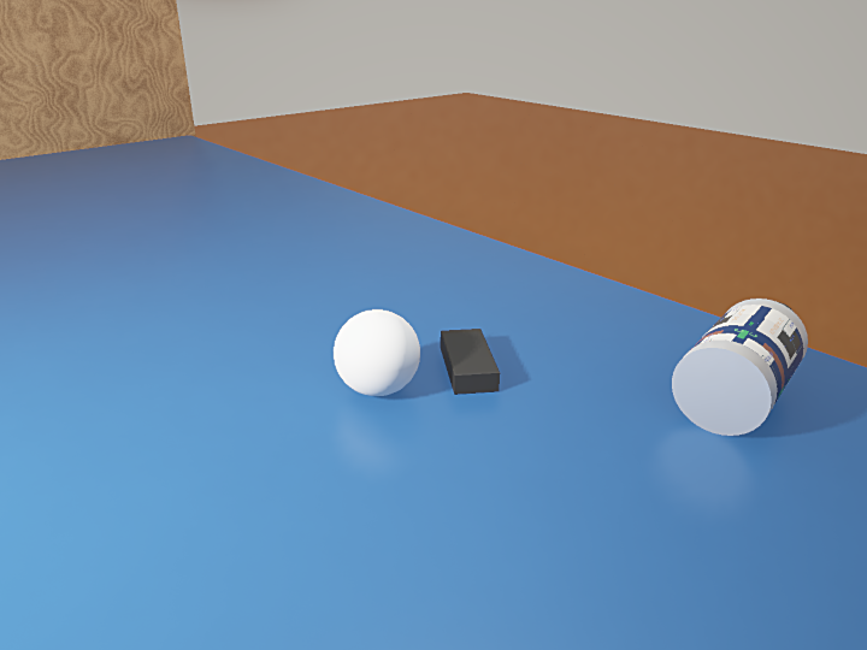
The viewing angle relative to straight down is 64 deg.
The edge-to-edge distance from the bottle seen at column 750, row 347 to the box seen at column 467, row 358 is 5.0 inches.
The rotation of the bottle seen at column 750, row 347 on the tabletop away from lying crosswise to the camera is 52 deg.
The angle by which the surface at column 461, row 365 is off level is 0 deg.
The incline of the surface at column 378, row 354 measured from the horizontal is 63 deg.
